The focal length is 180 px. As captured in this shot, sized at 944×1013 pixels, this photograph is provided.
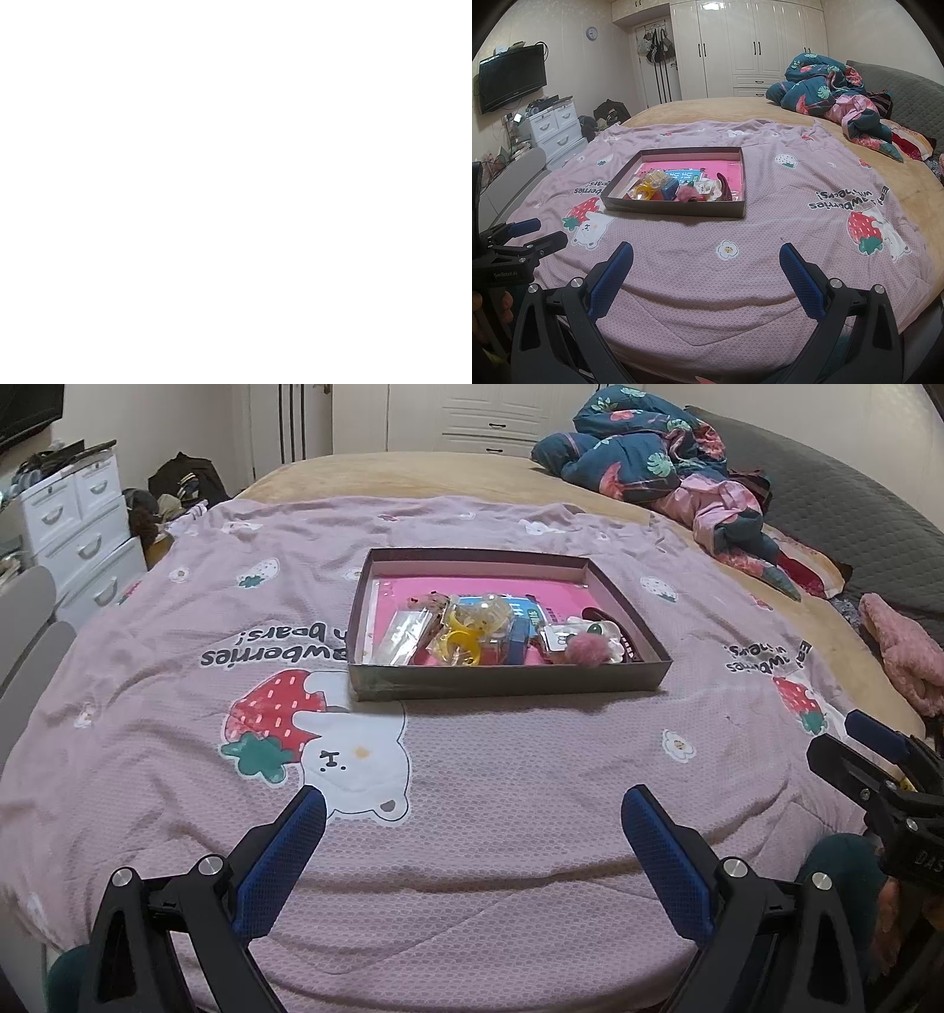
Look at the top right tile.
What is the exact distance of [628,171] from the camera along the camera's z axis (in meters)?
0.459

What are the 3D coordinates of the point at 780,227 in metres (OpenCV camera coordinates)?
(0.122, 0.055, 0.279)

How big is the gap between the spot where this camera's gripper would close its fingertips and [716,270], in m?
0.125

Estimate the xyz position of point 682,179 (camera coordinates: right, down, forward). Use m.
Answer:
(-0.056, -0.034, 0.428)

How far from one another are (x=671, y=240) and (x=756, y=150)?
0.363m

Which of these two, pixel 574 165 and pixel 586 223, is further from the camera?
pixel 574 165

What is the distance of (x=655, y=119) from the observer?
40.82 inches

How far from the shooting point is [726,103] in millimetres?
1310

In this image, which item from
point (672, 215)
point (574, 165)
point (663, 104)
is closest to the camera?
point (672, 215)

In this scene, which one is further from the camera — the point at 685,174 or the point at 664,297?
the point at 685,174

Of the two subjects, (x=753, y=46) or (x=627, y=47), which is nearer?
(x=753, y=46)

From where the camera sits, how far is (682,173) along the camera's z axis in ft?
1.479

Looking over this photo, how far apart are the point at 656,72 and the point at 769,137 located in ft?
10.301

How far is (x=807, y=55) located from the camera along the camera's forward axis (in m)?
0.939

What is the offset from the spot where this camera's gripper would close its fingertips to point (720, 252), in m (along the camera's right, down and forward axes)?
(0.020, 0.049, 0.132)

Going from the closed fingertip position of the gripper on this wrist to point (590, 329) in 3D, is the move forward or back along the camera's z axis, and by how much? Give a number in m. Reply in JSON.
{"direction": "back", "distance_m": 0.089}

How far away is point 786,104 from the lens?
1.081m

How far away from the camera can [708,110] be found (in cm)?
111.3

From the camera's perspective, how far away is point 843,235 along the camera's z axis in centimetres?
23.5

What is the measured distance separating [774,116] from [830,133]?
0.362 metres

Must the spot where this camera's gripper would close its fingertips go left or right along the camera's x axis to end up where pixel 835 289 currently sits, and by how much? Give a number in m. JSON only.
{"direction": "right", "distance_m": 0.057}

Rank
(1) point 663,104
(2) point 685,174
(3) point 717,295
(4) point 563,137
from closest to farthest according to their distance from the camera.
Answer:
(3) point 717,295, (2) point 685,174, (4) point 563,137, (1) point 663,104

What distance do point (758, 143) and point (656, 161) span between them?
0.324 metres

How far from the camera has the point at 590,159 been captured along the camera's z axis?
1.919 feet

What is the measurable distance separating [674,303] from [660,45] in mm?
3561

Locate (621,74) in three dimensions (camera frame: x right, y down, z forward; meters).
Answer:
(-1.424, -1.999, 2.306)

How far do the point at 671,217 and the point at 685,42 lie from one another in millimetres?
2775
